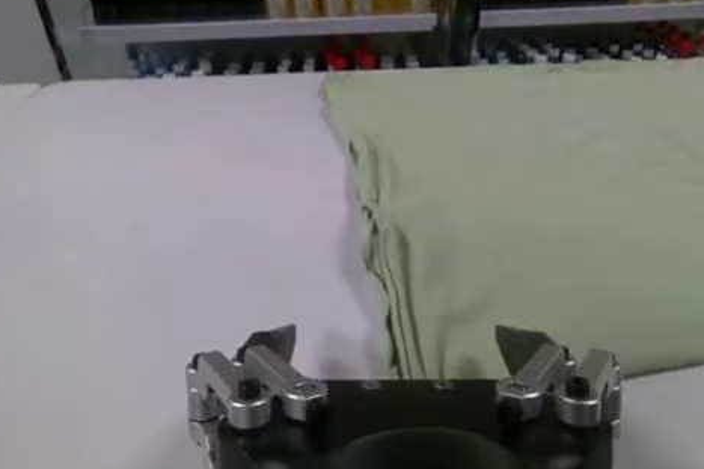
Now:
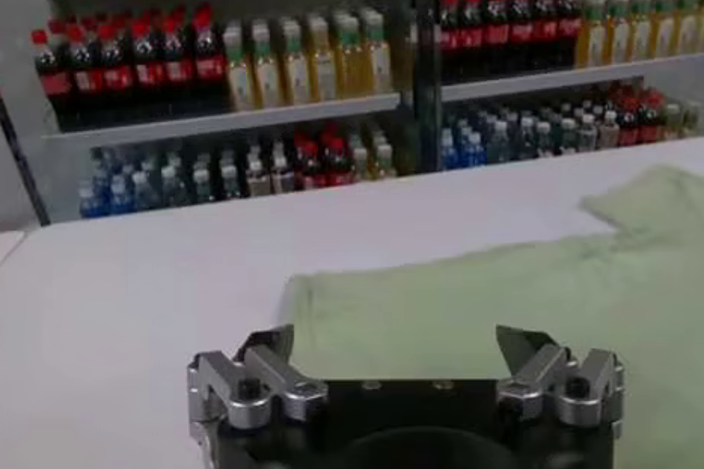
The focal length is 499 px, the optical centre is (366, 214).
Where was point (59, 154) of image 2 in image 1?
[95, 48]
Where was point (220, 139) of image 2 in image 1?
[252, 49]
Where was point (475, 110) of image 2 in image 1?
[515, 44]
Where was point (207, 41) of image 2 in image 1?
out of view
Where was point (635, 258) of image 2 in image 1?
[639, 150]
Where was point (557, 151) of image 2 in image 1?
hidden
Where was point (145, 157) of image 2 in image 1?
[177, 61]
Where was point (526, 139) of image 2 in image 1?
hidden
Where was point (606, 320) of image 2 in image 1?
[593, 195]
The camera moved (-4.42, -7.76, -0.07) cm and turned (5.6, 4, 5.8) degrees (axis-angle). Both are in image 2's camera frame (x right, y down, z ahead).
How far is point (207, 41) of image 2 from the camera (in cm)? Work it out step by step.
Same point in image 1: out of view, so can't triangulate
Depth by eye ≈ 121.0 cm
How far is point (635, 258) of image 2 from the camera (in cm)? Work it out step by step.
Same point in image 1: (639, 150)
Lens distortion: small
Without the rotation = (639, 150) rotated by (-5.6, -4, -5.8) degrees = (588, 176)
Parallax in y = 176 − 258 = -82 px
Pixels from centre = 176 − 214 = -38 px
Depth = (focal length × move down − pixels from centre × move ahead) ÷ parallax = (499 × (-7.76) − (-38) × (-0.07)) ÷ (-82) = (-3872.24 − 2.66) ÷ (-82) = -3874.9 ÷ (-82) = 47.3 cm
